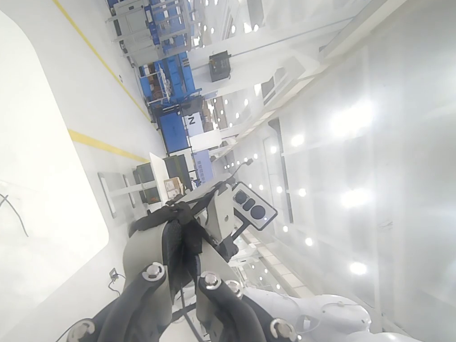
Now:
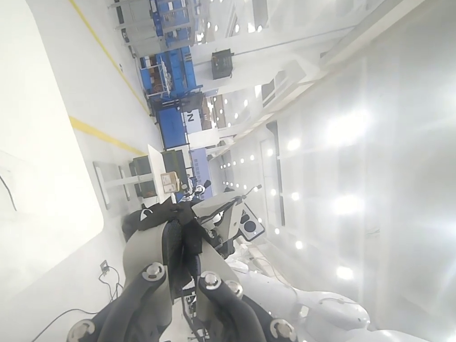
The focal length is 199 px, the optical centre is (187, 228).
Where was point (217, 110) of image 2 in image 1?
[218, 111]
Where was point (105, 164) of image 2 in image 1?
[109, 174]
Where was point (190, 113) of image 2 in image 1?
[191, 116]
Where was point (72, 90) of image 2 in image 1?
[75, 105]
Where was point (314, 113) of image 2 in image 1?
[316, 107]
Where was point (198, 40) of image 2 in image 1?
[195, 44]
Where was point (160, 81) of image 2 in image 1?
[159, 88]
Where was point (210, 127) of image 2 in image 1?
[211, 128]
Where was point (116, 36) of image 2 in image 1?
[114, 48]
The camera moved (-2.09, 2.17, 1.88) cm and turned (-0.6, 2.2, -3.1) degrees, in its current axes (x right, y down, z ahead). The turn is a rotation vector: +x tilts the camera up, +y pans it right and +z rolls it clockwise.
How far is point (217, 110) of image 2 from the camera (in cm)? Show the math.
Same point in image 1: (218, 111)
Lens distortion: small
With the camera's turn undone = (218, 111) rotated by (0.6, -2.2, 3.1) degrees = (217, 111)
Disparity in y = 111 - 110 = 1 px, too small to triangulate
Depth by eye ≈ 619.0 cm
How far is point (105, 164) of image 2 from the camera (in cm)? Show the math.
Same point in image 1: (109, 174)
Lens distortion: small
With the camera's turn undone = (109, 174) rotated by (0.6, -2.2, 3.1) degrees = (103, 166)
Disparity in x = 103 - 105 = -2 px, too small to triangulate
Depth by eye ≈ 227.4 cm
